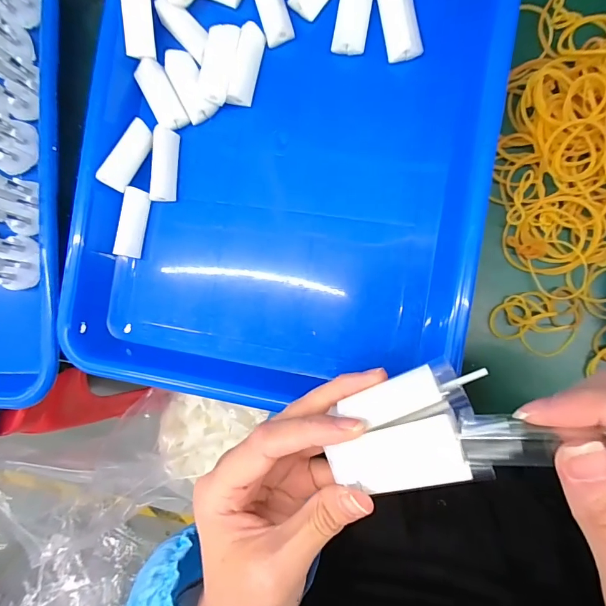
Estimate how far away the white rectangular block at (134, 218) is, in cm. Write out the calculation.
Opposite edges: (139, 189), (126, 257)
Real size ≈ 4.7 cm
Apparent size = √((139 − 126)² + (257 − 189)²) = 69 px
Focal length ≈ 380 px
Depth = focal length × real size / apparent size = 380 × 4.7 / 69 = 25.9 cm
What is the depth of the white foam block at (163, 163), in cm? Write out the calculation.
Opposite edges: (167, 128), (163, 202)
Real size ≈ 5.0 cm
Apparent size = √((167 − 163)² + (202 − 128)²) = 74 px
Depth = focal length × real size / apparent size = 380 × 5.0 / 74 = 25.7 cm
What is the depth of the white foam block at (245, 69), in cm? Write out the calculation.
Opposite edges: (255, 22), (236, 105)
Real size ≈ 5.5 cm
Apparent size = √((255 − 236)² + (105 − 22)²) = 85 px
Depth = focal length × real size / apparent size = 380 × 5.5 / 85 = 24.6 cm
